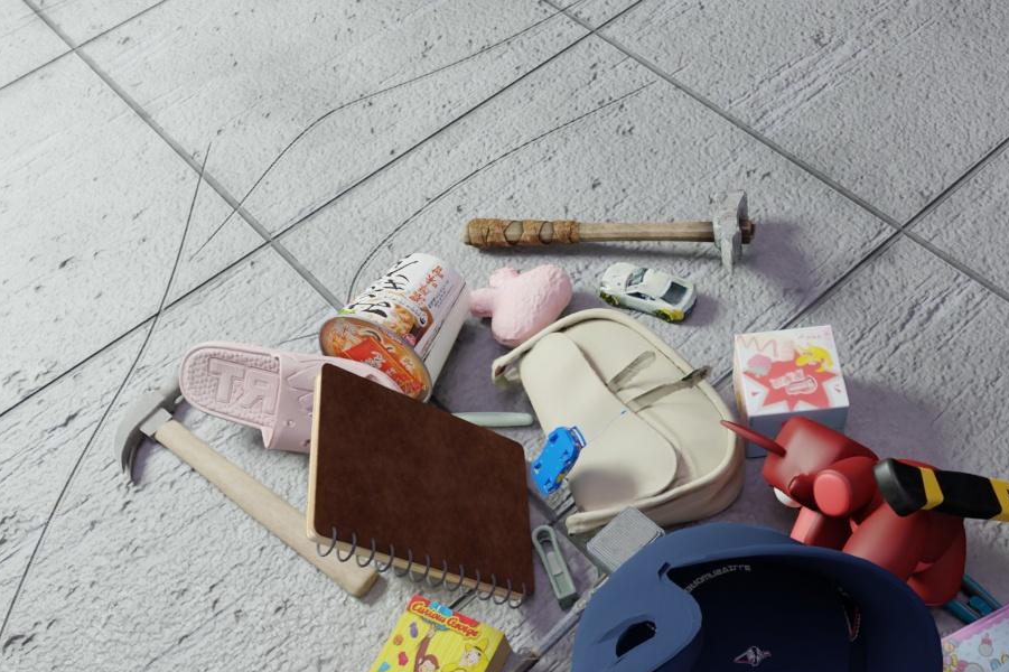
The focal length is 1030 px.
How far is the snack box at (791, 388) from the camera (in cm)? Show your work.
Opposite edges: (733, 381), (845, 382)
Actual span ~ 10.6 cm
Span in pixels = sqrt((845 - 733)**2 + (382 - 381)**2) = 112 px
Depth = focal length * actual span / span in pixels = 1030 * 10.6 / 112 = 97.5 cm
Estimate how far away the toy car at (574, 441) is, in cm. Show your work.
Opposite edges: (622, 408), (544, 495)
Actual span ~ 10.4 cm
Span in pixels = sqrt((622 - 544)**2 + (495 - 408)**2) = 117 px
Depth = focal length * actual span / span in pixels = 1030 * 10.4 / 117 = 91.6 cm
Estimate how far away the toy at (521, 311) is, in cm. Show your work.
Opposite edges: (493, 336), (567, 273)
Actual span ~ 10.1 cm
Span in pixels = sqrt((567 - 493)**2 + (336 - 273)**2) = 97 px
Depth = focal length * actual span / span in pixels = 1030 * 10.1 / 97 = 107.2 cm
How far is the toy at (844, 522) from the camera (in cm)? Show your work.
Opposite edges: (721, 423), (966, 544)
Actual span ~ 22.6 cm
Span in pixels = sqrt((966 - 721)**2 + (544 - 423)**2) = 273 px
Depth = focal length * actual span / span in pixels = 1030 * 22.6 / 273 = 85.3 cm
